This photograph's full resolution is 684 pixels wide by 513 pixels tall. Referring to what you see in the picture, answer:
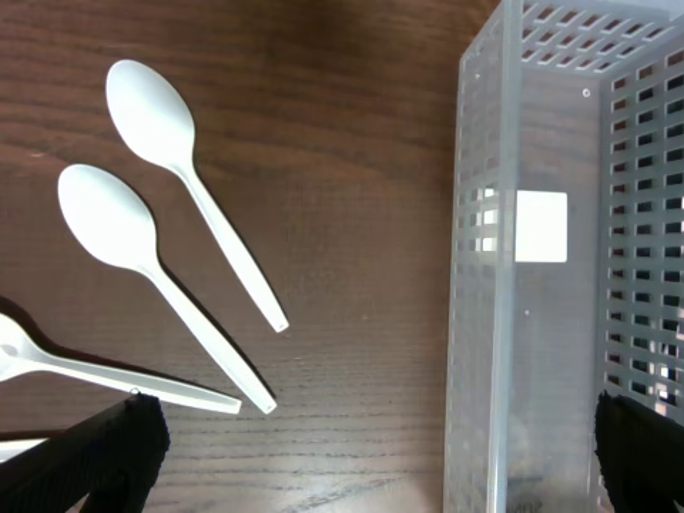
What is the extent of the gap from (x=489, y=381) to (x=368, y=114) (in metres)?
0.165

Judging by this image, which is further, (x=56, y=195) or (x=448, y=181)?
(x=448, y=181)

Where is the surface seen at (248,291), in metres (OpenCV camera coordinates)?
(-0.052, 0.020, 0.264)

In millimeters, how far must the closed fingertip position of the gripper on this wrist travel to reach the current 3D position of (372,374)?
185

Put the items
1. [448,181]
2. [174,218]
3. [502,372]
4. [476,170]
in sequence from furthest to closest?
[448,181] → [174,218] → [476,170] → [502,372]

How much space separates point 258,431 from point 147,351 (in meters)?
0.076

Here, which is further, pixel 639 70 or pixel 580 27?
pixel 639 70

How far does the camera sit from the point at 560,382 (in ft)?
0.961

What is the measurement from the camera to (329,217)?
0.272 metres

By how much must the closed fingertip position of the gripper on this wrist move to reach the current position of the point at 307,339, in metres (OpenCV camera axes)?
(-0.026, 0.014, 0.176)

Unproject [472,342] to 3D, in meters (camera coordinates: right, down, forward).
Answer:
(0.067, 0.044, 0.234)

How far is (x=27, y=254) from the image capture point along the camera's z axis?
24.9cm

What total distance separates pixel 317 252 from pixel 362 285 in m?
0.033

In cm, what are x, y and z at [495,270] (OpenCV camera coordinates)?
(7.0, 0.6, 20.6)

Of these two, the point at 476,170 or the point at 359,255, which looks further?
the point at 359,255

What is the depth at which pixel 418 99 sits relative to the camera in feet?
0.918

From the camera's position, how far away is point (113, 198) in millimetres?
253

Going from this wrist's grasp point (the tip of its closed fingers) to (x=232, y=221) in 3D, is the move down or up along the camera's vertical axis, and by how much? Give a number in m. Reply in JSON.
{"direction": "up", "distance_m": 0.053}

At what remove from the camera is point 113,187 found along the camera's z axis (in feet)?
0.830

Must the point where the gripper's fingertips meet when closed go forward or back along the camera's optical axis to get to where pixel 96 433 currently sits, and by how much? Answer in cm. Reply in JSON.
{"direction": "back", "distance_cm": 1.7}

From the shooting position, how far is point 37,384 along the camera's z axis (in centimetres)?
25.0

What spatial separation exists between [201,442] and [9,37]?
234mm

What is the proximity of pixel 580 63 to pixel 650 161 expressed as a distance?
0.248 ft

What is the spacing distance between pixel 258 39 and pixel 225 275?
0.443ft

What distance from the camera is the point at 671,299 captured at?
0.801 feet

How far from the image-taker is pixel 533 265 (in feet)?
0.952

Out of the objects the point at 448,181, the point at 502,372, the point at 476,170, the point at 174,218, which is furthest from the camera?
the point at 448,181
